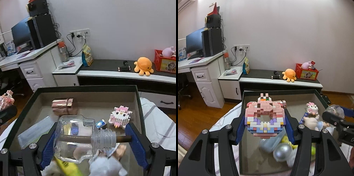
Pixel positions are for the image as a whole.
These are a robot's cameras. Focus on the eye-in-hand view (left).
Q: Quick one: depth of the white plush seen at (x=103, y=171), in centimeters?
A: 11.3 centimeters, roughly.
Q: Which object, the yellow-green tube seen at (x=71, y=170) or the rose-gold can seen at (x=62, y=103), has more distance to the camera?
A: The rose-gold can is deeper.
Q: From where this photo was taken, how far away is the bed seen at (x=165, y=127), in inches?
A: The bed seen at (x=165, y=127) sits about 7.3 inches away.
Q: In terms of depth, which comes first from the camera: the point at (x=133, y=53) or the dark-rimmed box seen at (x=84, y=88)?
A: I'd say the dark-rimmed box seen at (x=84, y=88).
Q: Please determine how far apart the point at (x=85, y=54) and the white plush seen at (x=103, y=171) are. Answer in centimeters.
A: ~111.6 centimeters
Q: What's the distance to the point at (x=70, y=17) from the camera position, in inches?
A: It's about 42.0 inches away.
